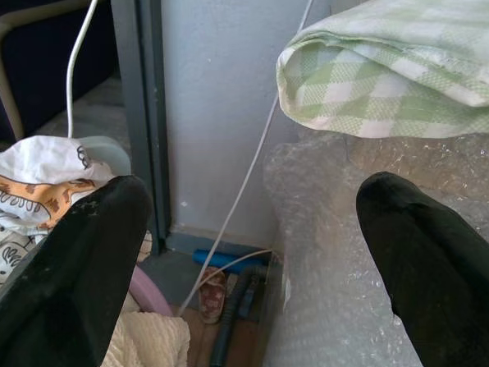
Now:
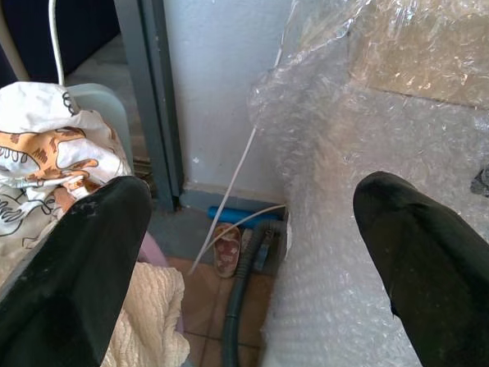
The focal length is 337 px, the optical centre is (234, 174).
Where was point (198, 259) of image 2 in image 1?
[186, 305]
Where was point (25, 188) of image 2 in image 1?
[33, 235]
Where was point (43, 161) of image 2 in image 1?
[55, 210]
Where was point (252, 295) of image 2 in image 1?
[237, 342]
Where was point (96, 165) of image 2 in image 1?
hidden
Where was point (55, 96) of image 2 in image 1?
[70, 149]
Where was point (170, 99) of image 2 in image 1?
[163, 146]
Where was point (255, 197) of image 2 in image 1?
[241, 241]
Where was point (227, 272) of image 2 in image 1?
[212, 318]
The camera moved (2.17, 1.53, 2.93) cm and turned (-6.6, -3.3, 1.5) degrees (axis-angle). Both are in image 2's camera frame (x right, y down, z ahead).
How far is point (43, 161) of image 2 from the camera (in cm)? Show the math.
Same point in image 1: (55, 210)
Lens distortion: small
With the camera's turn undone = (55, 210) rotated by (6.6, 3.3, -1.5) degrees = (81, 175)
Disparity in x = 81 - 43 = 38 px
Pixels from centre = 81 - 234 = -153 px
Depth = (focal length × move right - pixels from centre × move ahead) / disparity = (337 × 2.17 - (-153) × 2.93) / 38 = (731.29 - (-448.29)) / 38 = 1179.58 / 38 = 31.0 cm
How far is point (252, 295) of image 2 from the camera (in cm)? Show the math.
Same point in image 1: (237, 342)
Lens distortion: small
With the camera's turn undone = (237, 342) rotated by (6.6, 3.3, -1.5) degrees = (260, 296)
Disparity in x = 260 - 252 = 8 px, too small to triangulate
Estimated depth ≈ 87.3 cm
